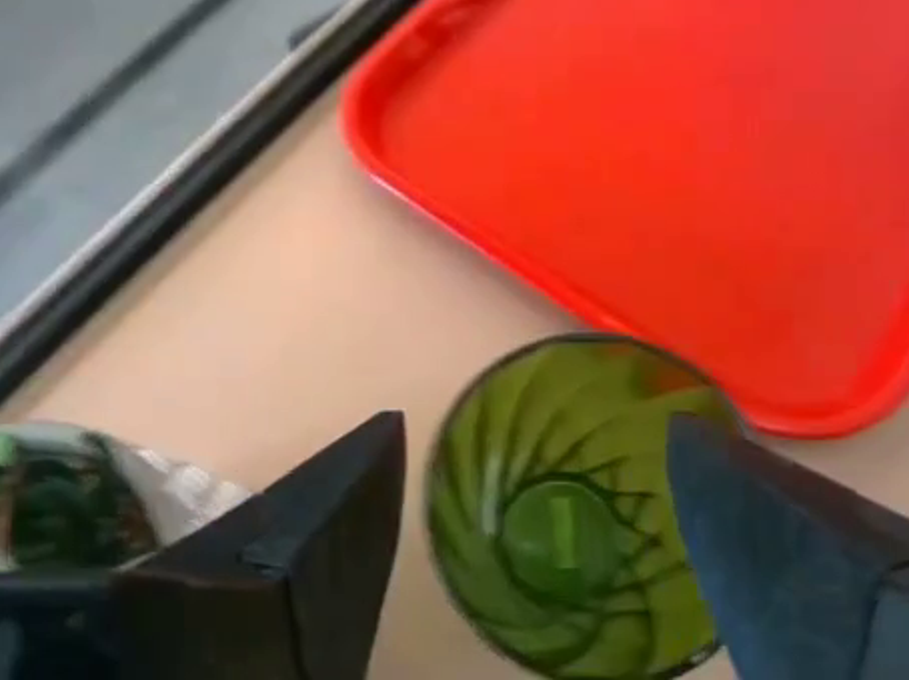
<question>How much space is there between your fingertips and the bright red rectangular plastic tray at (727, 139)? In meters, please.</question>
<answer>0.342 m in a straight line.</answer>
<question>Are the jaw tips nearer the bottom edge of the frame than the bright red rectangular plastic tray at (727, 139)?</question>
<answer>Yes.</answer>
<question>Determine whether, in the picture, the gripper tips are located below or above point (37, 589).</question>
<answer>The gripper tips appear above point (37, 589) in the picture.</answer>
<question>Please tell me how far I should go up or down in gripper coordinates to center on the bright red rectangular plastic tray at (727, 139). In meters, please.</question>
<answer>Move the gripper 0.030 m up.</answer>
